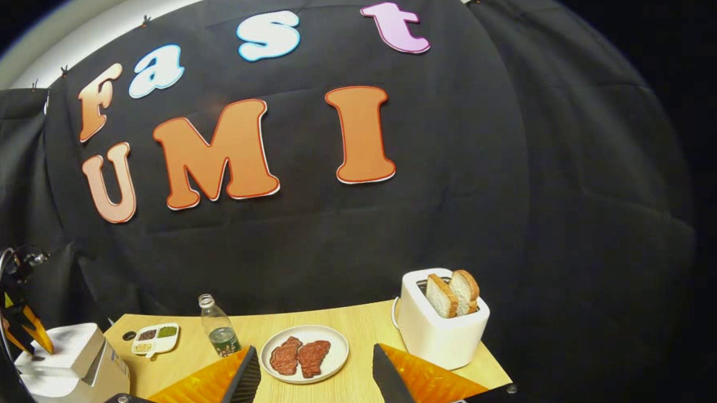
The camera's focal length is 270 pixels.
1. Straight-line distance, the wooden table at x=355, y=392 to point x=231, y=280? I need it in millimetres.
555 mm
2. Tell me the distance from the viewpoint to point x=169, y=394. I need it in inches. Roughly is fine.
2 in
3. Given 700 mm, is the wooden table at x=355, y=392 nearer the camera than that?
Yes
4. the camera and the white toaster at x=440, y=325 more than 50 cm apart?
No
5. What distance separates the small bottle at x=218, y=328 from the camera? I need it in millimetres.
397 mm
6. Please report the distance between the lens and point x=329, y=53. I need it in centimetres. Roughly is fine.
63 cm
